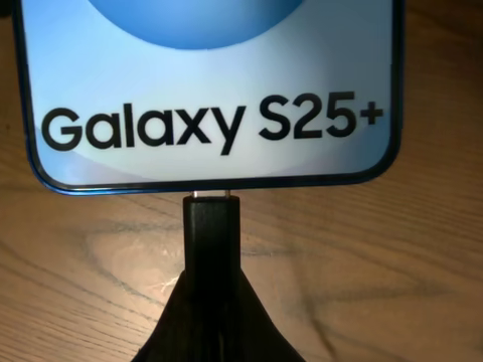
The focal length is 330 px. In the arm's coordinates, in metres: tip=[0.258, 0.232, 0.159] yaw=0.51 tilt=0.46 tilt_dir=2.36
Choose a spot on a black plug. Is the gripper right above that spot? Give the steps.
Black plug: at (212, 226)
Going straight down, the gripper lands at: (233, 227)
Offset right in the picture ≈ 0.006 m (as if seen from straight overhead; perspective puts the point's pixel left of the landing spot)
Offset up in the picture ≈ 0.024 m
Picture right, in the arm's axes = (cos(yaw), sin(yaw)) = (cos(0.51), sin(0.51)) = (0.873, 0.488)
Picture up, in the arm's axes = (-sin(yaw), cos(yaw)) = (-0.488, 0.873)
Move = offset right × picture right + offset up × picture up = 0.006 × (0.873, 0.488) + 0.024 × (-0.488, 0.873) = (-0.006, 0.024) m
New position = tip + move = (0.258, 0.232) + (-0.006, 0.024) = (0.252, 0.256) m
Length of the move = √((-0.006)² + 0.024²) = 0.025 m
Lined up (within 0.02 m)? 0.025 ≥ 0.02, so no
